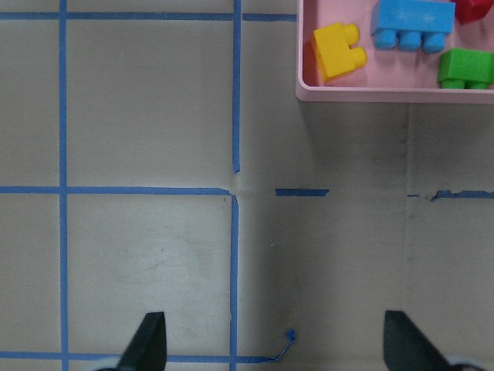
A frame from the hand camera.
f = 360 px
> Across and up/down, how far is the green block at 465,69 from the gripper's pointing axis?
In the end effector's frame, pointing the fingers straight at the green block at 465,69 calls for a shift of 26.1 cm to the right and 17.3 cm up.
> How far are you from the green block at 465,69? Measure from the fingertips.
The distance separating the green block at 465,69 from the fingertips is 44.6 cm.
